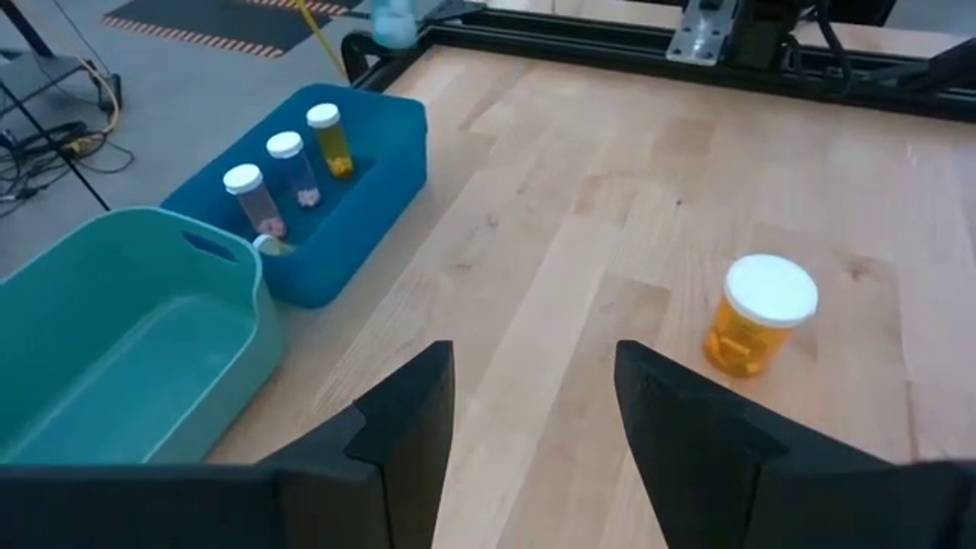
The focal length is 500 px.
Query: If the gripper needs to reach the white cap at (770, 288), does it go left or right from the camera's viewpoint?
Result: Right.
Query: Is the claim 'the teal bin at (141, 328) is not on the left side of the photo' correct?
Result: No.
